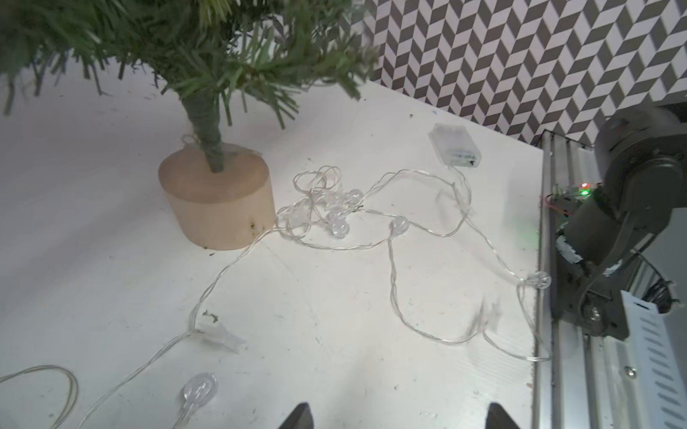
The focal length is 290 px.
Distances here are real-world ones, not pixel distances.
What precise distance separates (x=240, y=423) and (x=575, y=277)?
12.27 inches

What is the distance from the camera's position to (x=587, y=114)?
47.1 centimetres

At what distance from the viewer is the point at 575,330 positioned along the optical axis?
239 millimetres

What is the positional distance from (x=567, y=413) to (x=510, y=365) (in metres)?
0.047

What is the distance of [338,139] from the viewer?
407 mm

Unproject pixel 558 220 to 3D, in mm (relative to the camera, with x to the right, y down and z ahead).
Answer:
(268, 7, 334)

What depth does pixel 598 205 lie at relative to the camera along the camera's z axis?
242mm

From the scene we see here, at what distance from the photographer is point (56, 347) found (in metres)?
0.198

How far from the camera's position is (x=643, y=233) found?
0.216 meters

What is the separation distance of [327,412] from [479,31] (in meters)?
0.575

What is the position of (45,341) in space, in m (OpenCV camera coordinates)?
(-0.189, 0.077, 0.201)

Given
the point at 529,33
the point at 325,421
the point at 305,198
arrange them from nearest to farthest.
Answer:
the point at 325,421 < the point at 305,198 < the point at 529,33

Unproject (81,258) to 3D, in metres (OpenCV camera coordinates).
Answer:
(-0.201, 0.033, 0.244)

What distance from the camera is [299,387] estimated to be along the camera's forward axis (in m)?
0.191

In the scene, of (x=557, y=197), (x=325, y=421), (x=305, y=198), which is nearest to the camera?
(x=325, y=421)

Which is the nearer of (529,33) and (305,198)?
(305,198)

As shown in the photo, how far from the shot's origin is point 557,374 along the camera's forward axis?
212 mm

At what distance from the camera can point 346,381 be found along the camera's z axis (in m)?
0.196

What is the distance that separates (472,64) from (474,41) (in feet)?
0.109

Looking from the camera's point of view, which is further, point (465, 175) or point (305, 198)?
point (465, 175)

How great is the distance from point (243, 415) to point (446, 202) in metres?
0.283

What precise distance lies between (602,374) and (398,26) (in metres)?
0.576

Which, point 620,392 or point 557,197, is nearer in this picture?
point 620,392
